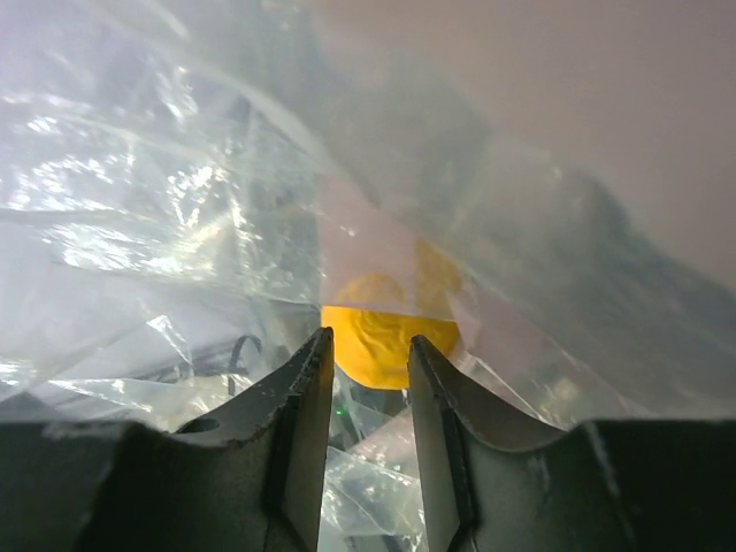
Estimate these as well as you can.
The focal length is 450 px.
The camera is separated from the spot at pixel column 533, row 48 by 13.4 centimetres.
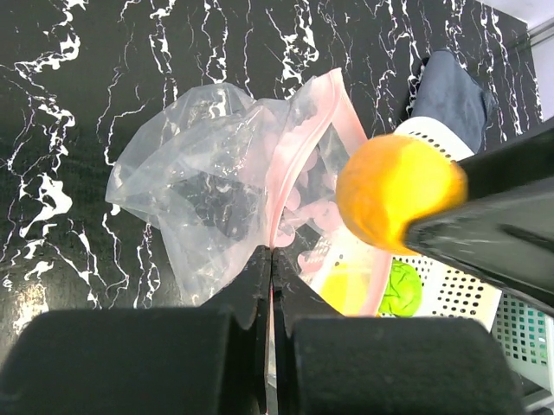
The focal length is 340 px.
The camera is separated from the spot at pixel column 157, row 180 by 34.1 centimetres.
